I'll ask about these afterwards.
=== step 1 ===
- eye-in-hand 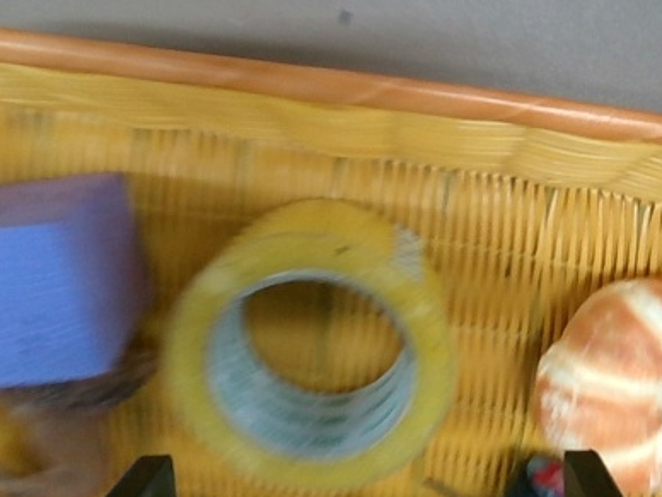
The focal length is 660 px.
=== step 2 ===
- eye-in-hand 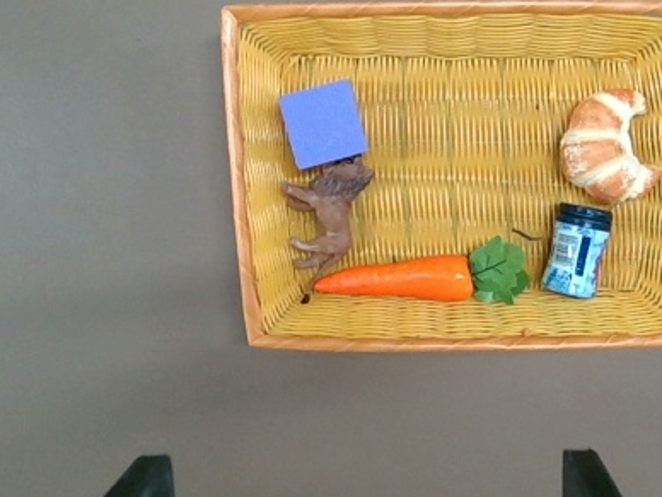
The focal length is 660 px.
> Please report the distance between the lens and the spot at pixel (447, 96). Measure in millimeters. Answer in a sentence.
Seen from the camera, the spot at pixel (447, 96) lies at a depth of 581 millimeters.
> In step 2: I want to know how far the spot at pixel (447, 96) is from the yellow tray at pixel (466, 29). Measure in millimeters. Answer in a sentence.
Taking depth into account, the spot at pixel (447, 96) and the yellow tray at pixel (466, 29) are 67 millimeters apart.
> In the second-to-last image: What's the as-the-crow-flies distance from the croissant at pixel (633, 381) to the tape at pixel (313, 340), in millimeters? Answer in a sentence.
The segment joining the croissant at pixel (633, 381) and the tape at pixel (313, 340) has a length of 141 millimeters.
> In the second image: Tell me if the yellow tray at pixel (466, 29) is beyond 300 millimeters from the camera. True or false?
true
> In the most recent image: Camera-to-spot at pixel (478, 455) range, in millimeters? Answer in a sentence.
The image puts the spot at pixel (478, 455) at a depth of 624 millimeters.
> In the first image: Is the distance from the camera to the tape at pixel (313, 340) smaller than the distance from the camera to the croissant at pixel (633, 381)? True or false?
false
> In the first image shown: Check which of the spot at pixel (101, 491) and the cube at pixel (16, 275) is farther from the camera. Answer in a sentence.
Of the pair the spot at pixel (101, 491) and the cube at pixel (16, 275), the one farther out is the spot at pixel (101, 491).
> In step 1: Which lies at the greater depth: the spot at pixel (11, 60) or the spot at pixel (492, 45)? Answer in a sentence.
Measured from the camera, the farther of the spot at pixel (11, 60) and the spot at pixel (492, 45) is the spot at pixel (492, 45).
